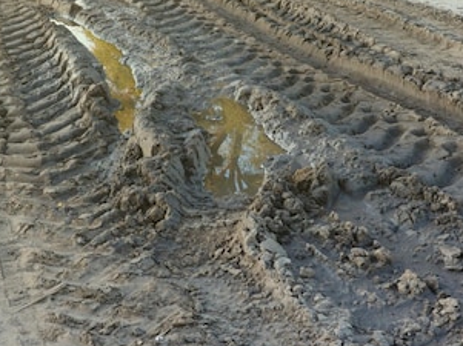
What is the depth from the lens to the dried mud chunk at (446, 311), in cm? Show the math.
Edge pixels: (431, 311), (460, 311)
Actual size parallel to the image plane ≈ 14.1 cm
Size in pixels = 460 − 431 = 29 px
Focal length ≈ 780 px
Depth = focal length × actual size / size in pixels = 780 × 14.1 / 29 = 379.2 cm
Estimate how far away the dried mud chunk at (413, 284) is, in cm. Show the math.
Edge pixels: (395, 283), (426, 283)
Actual size parallel to the image plane ≈ 15.7 cm
Size in pixels = 426 − 395 = 31 px
Depth = focal length × actual size / size in pixels = 780 × 15.7 / 31 = 395.0 cm
